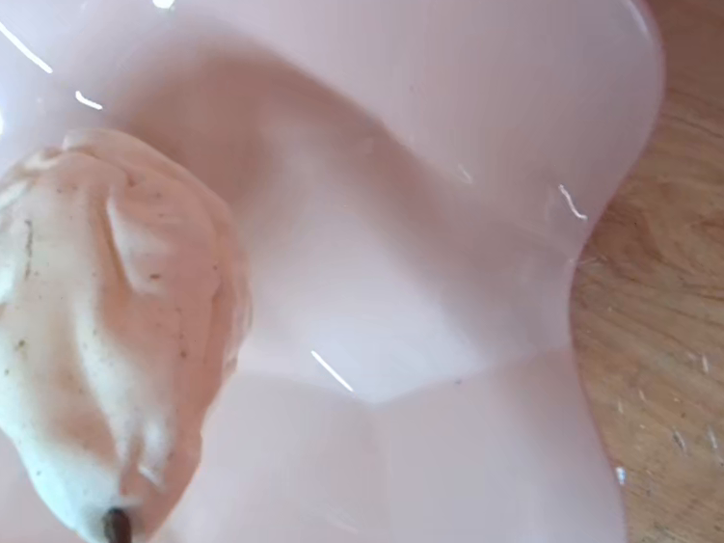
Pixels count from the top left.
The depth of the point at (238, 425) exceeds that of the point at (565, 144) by 29 mm.
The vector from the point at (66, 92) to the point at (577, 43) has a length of 126 mm.
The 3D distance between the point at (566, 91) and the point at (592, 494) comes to 79 mm.
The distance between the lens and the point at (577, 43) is 154 mm.
